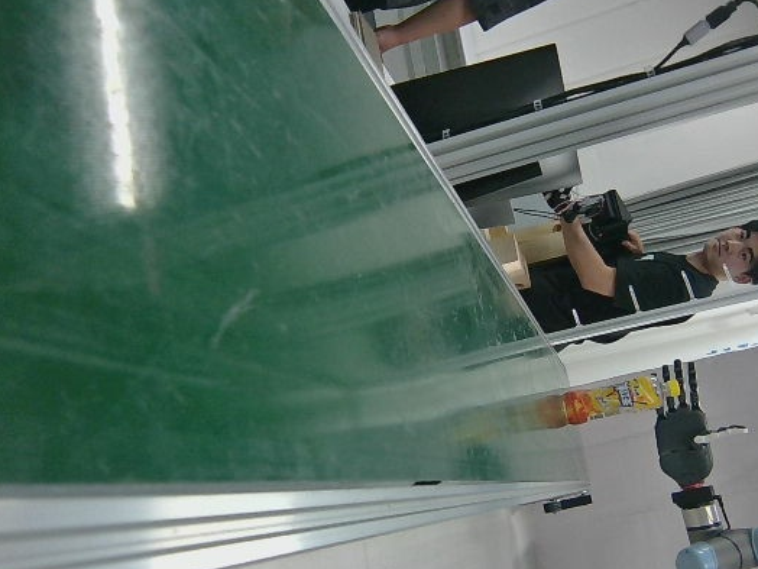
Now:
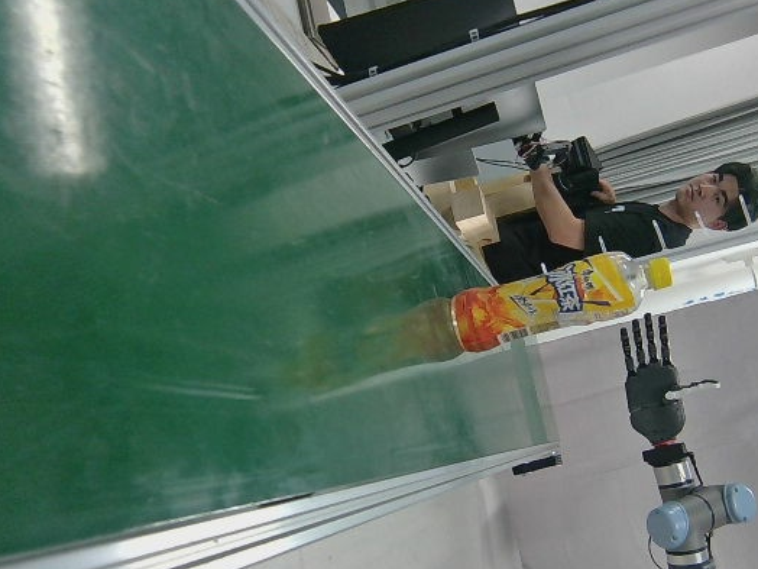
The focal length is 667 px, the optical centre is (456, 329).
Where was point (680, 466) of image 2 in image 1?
[708, 509]
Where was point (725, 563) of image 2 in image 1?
out of view
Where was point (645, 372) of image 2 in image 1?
[675, 417]
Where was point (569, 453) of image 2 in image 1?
[598, 495]
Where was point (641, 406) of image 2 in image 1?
[670, 449]
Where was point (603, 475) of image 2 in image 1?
[631, 517]
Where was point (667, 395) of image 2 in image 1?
[696, 440]
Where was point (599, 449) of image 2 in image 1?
[627, 491]
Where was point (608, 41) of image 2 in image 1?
[656, 114]
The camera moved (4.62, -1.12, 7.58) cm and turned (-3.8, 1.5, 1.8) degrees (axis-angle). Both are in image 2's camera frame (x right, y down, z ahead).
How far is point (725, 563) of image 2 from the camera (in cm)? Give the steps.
Same point in image 1: out of view, so can't triangulate
Depth by eye ~ 160.1 cm
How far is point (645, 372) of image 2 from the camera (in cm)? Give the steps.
Same point in image 1: (675, 417)
Lens distortion: small
Without the rotation = (675, 417) rotated by (3.8, -1.5, -1.8) degrees = (656, 365)
Parallax in x = 656 - 645 = 11 px
Pixels from centre = 656 - 456 = 200 px
Depth = (focal length * move right - pixels from centre * move ahead) / parallax = (667 * 4.62 - 200 * 7.58) / 11 = (3081.54 - 1516) / 11 = 1565.54 / 11 = 142.3 cm
